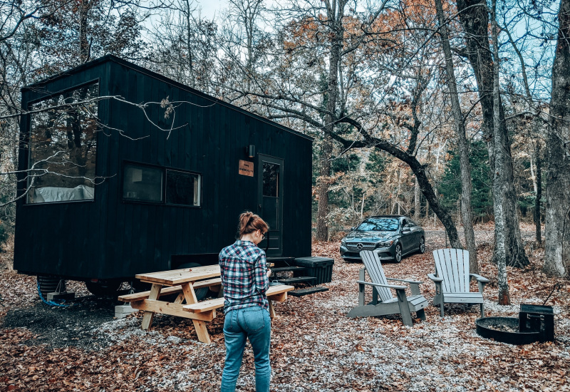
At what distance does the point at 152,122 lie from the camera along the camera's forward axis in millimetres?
6008

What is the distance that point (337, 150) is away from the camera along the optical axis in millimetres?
19609

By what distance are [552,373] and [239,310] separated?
3191mm

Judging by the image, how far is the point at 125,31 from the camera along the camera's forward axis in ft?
41.7

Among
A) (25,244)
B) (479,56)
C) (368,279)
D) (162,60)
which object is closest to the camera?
(25,244)

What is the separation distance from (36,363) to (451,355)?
442cm

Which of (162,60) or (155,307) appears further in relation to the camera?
(162,60)

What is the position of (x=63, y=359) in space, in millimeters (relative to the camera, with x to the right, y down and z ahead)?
(-2379, 1758, 4301)

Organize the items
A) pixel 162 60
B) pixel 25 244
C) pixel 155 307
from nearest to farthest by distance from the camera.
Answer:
pixel 155 307 < pixel 25 244 < pixel 162 60

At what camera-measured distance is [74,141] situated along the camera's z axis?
611cm

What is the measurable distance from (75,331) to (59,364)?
125 centimetres

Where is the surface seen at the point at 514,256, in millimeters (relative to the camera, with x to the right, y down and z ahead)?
(5758, 1513, 10055)

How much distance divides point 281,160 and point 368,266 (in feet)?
12.5

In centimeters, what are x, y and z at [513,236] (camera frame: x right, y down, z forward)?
(570, 102, 999)

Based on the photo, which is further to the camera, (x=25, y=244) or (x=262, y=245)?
(x=262, y=245)

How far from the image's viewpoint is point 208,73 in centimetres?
1375

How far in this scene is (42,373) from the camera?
3938mm

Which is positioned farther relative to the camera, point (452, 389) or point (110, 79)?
point (110, 79)

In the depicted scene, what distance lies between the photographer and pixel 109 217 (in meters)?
5.52

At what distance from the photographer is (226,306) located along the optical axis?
2861 millimetres

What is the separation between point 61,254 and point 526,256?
33.9 ft

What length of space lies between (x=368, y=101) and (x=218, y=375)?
7.51 metres

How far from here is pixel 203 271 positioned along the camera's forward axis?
5801 mm
